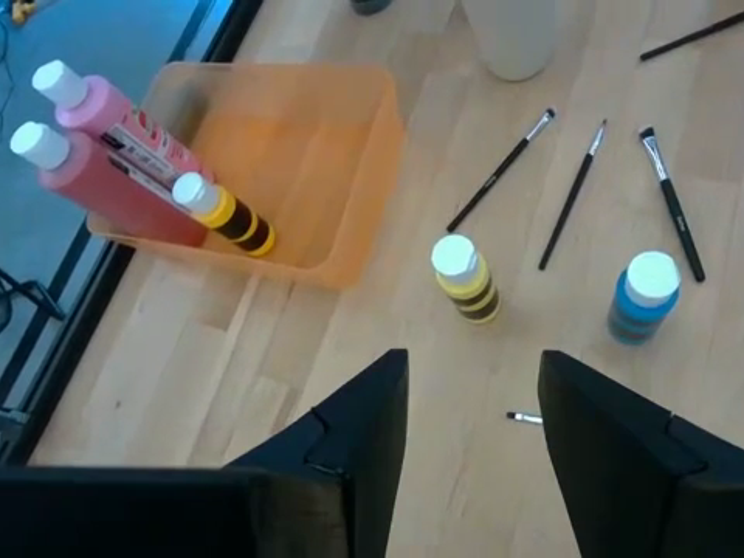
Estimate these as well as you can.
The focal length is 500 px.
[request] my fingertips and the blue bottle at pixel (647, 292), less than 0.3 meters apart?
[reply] Yes.
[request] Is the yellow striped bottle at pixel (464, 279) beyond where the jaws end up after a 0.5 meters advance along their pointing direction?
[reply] No.
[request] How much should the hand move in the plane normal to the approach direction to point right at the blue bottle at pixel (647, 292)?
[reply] Right 0.107 meters / down 0.040 meters.
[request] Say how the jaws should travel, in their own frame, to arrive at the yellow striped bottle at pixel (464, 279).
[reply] Right 0.012 meters / down 0.047 meters / forward 0.193 meters.
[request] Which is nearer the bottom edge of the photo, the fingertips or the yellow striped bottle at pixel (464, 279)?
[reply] The fingertips.
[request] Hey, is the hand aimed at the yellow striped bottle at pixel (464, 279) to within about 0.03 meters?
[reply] No.
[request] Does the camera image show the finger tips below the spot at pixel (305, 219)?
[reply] Yes.
